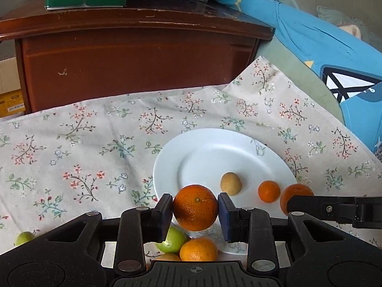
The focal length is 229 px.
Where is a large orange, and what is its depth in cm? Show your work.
Location: (196, 207)
Edges: (196, 184), (196, 231)
Size in pixels = 231 - 184 = 47 px
True size ≈ 3.1 cm
Depth = focal length × true size / size in pixels = 229 × 3.1 / 47 = 15.1 cm
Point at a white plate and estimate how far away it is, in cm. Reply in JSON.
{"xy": [212, 152], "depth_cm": 34.1}
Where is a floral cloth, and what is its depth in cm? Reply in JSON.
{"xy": [80, 146], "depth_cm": 29.0}
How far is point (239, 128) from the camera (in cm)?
40.3
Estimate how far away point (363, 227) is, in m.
0.10
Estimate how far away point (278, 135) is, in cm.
41.7
